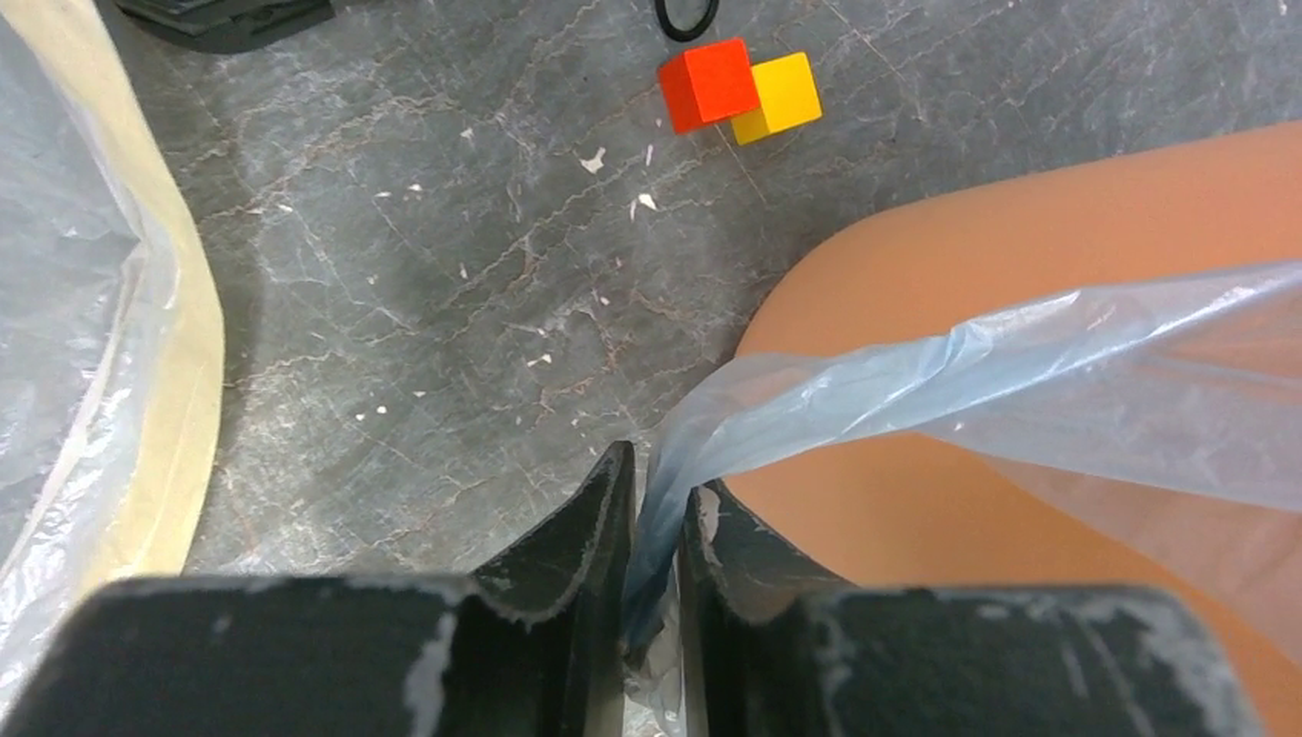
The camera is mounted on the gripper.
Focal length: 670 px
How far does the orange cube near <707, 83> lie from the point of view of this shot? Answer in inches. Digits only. 9.3
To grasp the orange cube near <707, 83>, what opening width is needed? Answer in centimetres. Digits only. 3.3
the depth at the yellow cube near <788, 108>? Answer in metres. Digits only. 0.250
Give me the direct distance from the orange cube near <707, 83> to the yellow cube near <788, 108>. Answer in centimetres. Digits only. 3.4
